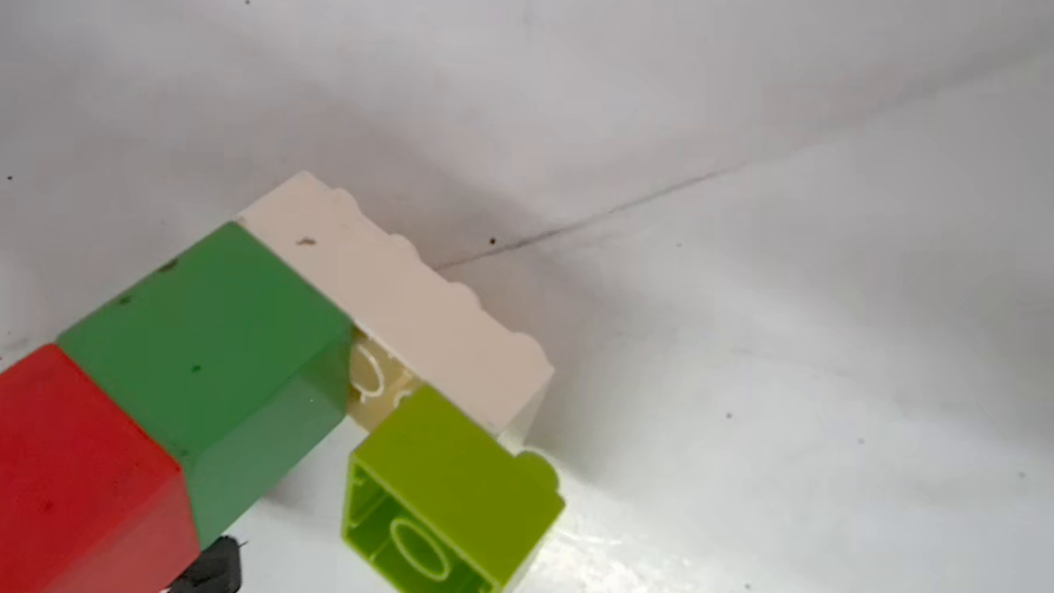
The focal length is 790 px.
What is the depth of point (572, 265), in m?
0.15
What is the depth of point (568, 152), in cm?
14.9
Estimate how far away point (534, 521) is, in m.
0.13
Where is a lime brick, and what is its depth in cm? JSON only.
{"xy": [453, 508], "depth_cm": 12.6}
